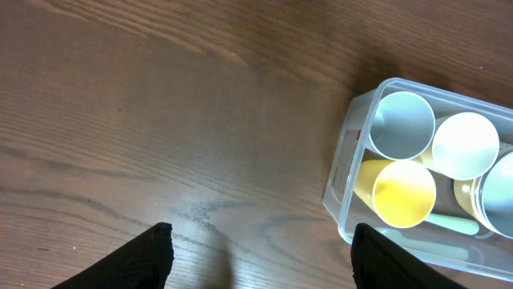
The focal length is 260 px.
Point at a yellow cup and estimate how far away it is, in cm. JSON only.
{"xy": [394, 188], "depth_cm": 32.1}
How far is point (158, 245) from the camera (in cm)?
8.6
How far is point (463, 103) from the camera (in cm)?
28.2
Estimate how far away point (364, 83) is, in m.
0.367
